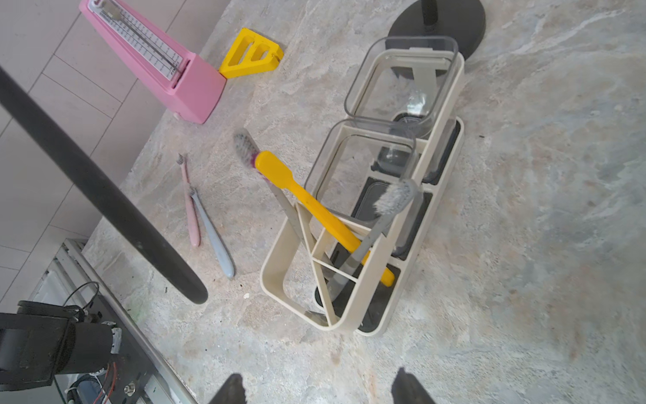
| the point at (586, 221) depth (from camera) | 0.248 m |
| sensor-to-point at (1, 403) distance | 0.501 m |
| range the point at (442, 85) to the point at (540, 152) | 0.131 m |
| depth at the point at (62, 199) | 0.599 m |
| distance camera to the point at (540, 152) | 0.284 m |
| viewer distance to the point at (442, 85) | 0.234 m |
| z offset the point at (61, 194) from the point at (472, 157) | 0.285 m |
